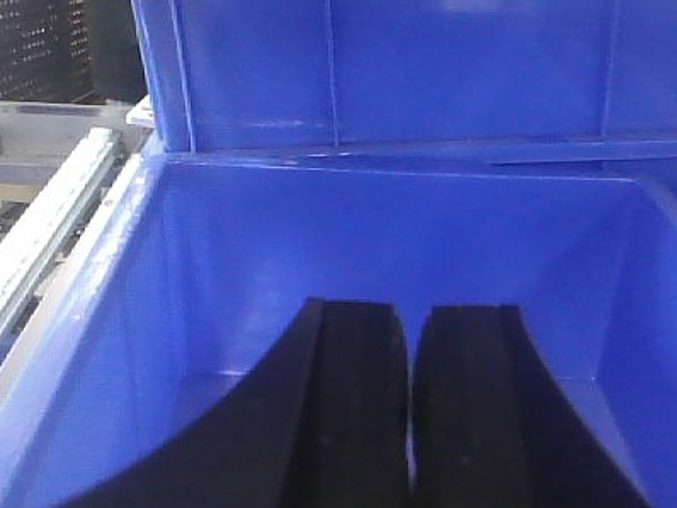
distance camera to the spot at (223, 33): 53.9 centimetres
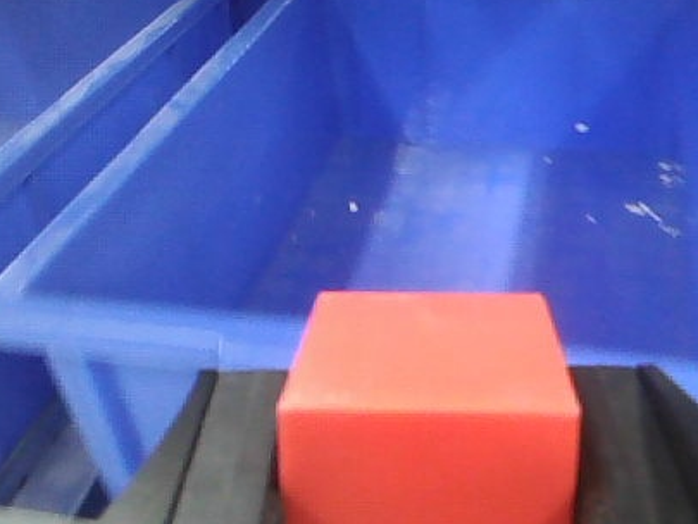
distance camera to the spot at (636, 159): 72.5 centimetres
